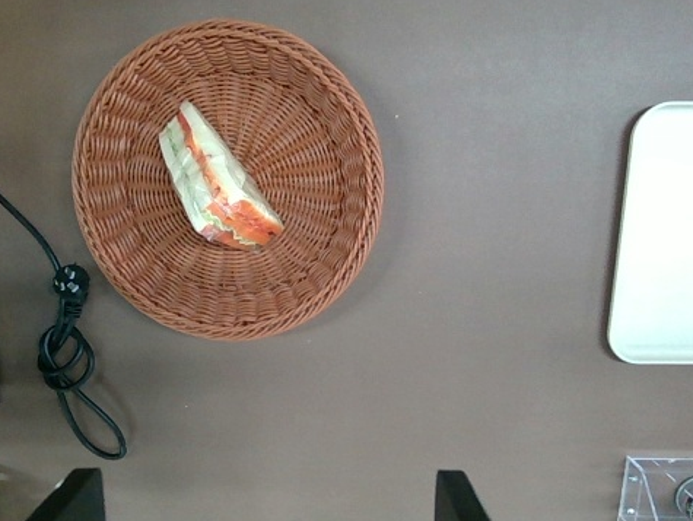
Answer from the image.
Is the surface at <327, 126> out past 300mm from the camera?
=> yes
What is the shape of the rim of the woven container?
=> The rim of the woven container is round.
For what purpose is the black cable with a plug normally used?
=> Supplying electrical power
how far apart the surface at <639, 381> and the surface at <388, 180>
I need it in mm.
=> 351
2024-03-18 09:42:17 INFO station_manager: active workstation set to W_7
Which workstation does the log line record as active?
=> The log line records W_7 as the active workstation.
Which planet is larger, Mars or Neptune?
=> Neptune
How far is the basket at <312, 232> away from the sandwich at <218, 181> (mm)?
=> 136
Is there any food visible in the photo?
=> Yes, there is.
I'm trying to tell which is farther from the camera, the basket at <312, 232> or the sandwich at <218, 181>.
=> basket
